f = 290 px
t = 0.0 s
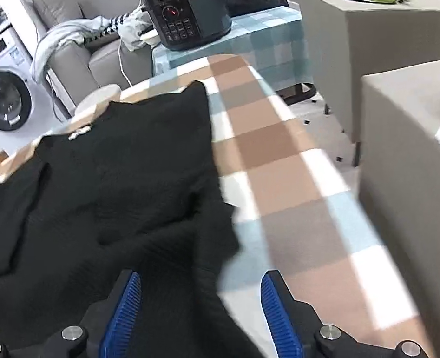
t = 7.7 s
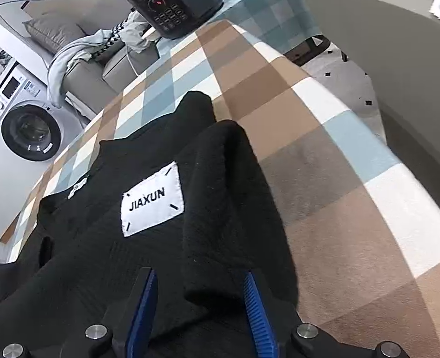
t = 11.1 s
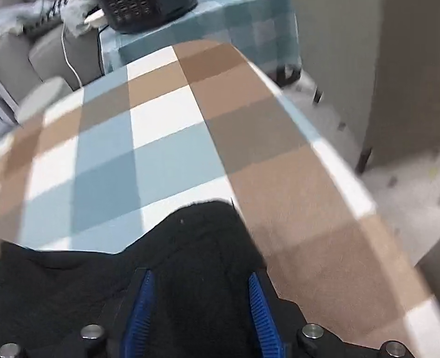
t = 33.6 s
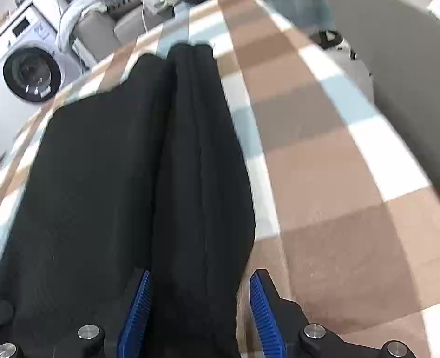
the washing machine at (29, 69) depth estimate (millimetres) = 1647
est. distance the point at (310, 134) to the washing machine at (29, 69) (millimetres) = 2196
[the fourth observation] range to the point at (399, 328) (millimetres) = 106
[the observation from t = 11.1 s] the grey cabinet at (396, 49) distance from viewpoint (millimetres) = 384
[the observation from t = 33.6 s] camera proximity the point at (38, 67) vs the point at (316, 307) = point at (316, 307)
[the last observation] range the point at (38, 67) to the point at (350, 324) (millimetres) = 2247
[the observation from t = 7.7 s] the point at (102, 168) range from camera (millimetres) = 391
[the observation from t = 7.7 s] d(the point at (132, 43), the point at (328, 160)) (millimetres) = 1458
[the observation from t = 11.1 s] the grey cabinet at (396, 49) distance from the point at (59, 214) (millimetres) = 538
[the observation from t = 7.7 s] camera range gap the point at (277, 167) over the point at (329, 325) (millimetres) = 86
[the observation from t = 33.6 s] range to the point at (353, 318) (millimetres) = 121
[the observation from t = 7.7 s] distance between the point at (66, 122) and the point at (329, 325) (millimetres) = 2011
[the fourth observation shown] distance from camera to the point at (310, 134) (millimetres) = 209
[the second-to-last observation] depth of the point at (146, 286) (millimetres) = 104
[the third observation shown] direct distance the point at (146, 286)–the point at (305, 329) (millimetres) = 63
